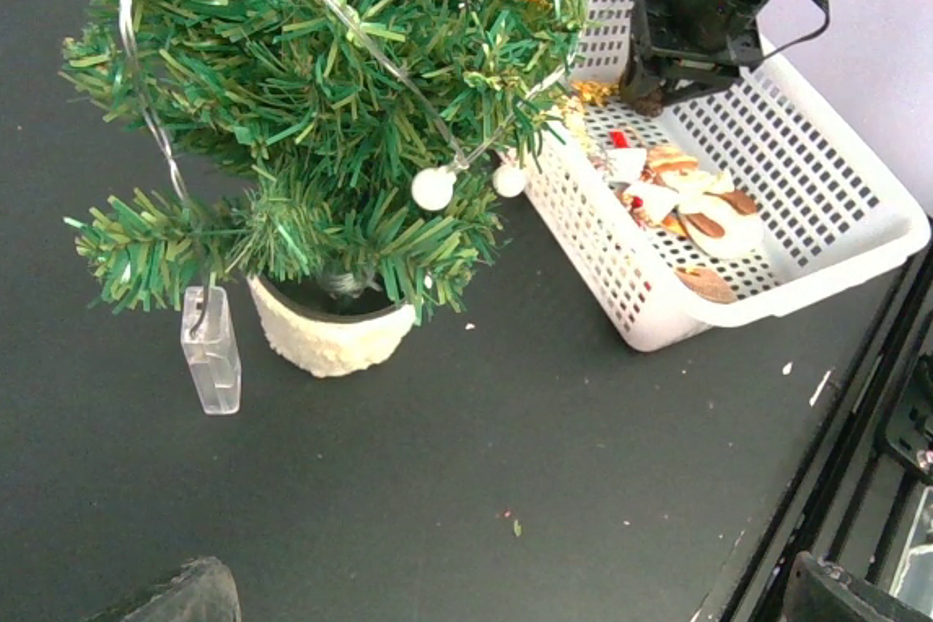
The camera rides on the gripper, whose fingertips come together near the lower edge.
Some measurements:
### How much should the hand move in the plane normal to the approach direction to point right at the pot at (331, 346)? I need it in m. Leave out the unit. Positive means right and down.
[-0.101, 0.063]

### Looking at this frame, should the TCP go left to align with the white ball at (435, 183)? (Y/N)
Y

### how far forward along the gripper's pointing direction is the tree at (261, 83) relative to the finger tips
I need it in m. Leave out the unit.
0.141

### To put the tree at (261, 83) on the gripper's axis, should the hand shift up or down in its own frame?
up

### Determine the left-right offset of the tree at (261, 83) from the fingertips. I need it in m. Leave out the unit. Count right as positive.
-0.080

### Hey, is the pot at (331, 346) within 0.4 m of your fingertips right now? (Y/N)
Y

